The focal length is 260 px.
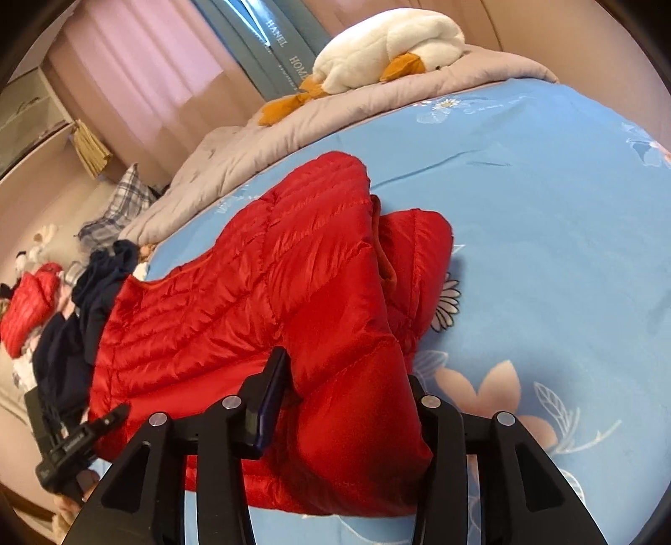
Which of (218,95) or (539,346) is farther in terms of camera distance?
(218,95)

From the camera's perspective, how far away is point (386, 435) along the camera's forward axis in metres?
0.067

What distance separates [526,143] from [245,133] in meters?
1.045

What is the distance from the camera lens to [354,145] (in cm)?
44.5

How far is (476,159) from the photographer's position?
25.9cm

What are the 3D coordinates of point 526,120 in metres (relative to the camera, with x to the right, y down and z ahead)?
(0.305, -0.266, 0.257)

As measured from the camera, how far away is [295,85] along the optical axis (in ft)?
3.340

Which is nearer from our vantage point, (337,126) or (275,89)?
(337,126)

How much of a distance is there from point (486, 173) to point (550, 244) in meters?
0.124

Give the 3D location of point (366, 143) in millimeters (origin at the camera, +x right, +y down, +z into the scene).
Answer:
(60, -272, 428)

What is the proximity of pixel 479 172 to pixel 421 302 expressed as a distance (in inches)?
8.54

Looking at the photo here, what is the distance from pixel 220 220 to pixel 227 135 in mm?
933

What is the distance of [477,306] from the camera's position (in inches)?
6.54

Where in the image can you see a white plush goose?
(386, 45)

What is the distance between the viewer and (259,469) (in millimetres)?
92

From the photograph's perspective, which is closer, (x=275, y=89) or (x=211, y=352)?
(x=211, y=352)

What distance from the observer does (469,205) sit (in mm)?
223

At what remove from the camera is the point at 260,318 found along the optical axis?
141 millimetres

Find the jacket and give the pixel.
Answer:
(235, 301)
